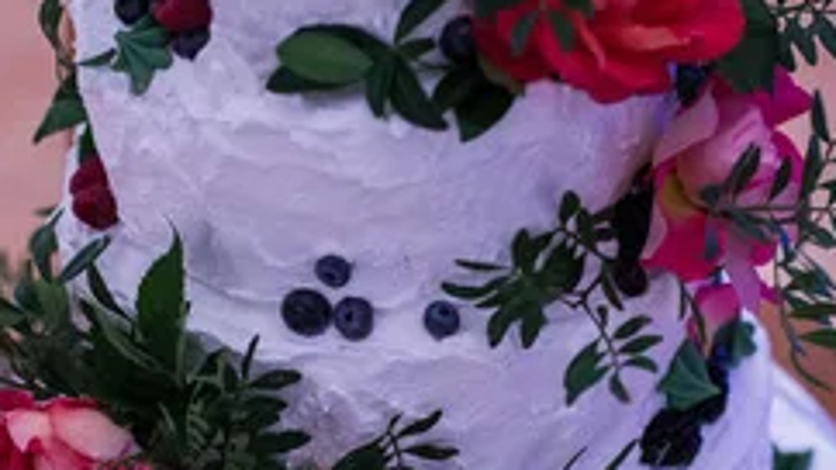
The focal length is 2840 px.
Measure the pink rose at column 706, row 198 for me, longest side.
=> Estimated 0.077 m.
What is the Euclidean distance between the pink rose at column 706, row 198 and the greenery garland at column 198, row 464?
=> roughly 0.187 m
